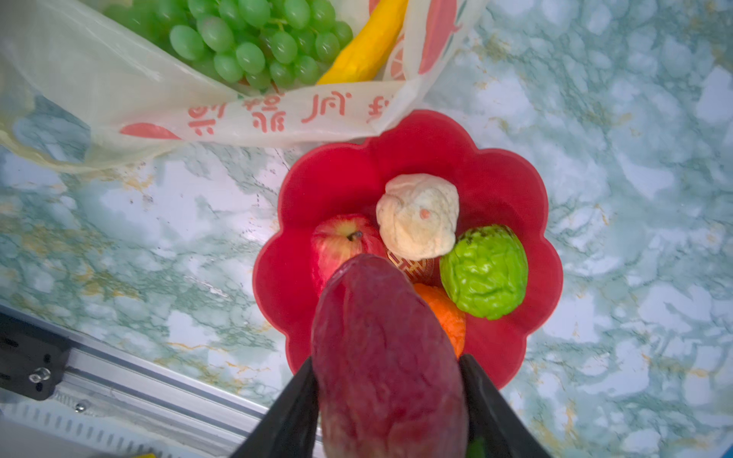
- How far does the bumpy green fruit at (485, 271) lie from the point of view of this shot? Reply in plain English.
- Depth: 19.2 centimetres.
- camera to the red fruit at (344, 237) distance pls
Reply in plain English.
- 19.9 centimetres or so.
- 2.9 centimetres of clearance, enough for the bumpy green fruit at (485, 271)? (yes/no)
- No.
